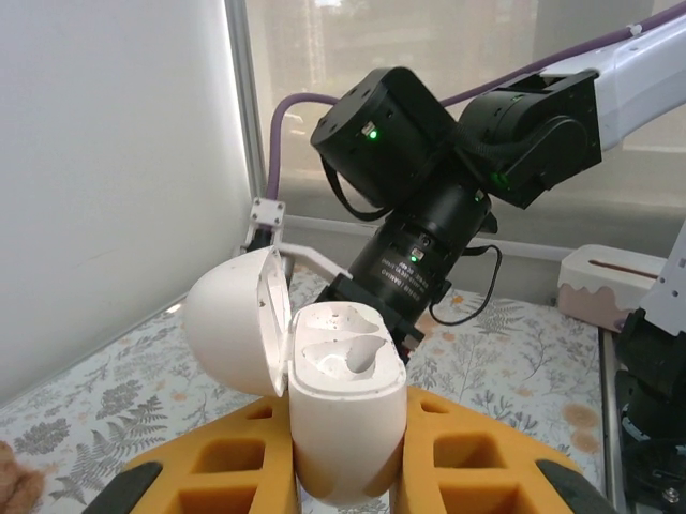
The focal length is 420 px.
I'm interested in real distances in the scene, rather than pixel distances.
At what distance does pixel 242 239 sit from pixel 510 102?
0.85 metres

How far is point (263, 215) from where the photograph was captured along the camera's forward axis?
0.26m

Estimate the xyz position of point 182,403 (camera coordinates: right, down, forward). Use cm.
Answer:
(-20.8, 19.5, 56.1)

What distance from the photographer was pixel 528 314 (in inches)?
27.99

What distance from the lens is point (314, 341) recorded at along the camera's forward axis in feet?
0.24

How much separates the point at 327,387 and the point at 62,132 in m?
0.74

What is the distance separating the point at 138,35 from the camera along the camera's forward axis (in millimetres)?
719

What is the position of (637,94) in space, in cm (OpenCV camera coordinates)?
(18.9, -10.3, 26.4)

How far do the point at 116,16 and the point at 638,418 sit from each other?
0.92 meters

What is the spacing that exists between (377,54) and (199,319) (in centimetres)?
85.0

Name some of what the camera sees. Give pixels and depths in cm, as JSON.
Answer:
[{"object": "open white charging case", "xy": [345, 411], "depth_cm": 6.3}]

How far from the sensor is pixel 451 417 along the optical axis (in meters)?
0.07

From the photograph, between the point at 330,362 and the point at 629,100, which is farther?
the point at 629,100

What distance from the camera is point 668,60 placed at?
0.866ft

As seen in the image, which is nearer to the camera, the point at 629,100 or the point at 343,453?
the point at 343,453

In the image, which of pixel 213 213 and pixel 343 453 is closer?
pixel 343 453

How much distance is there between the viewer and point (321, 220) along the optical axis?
1025 mm

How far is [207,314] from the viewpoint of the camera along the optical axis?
0.07 meters
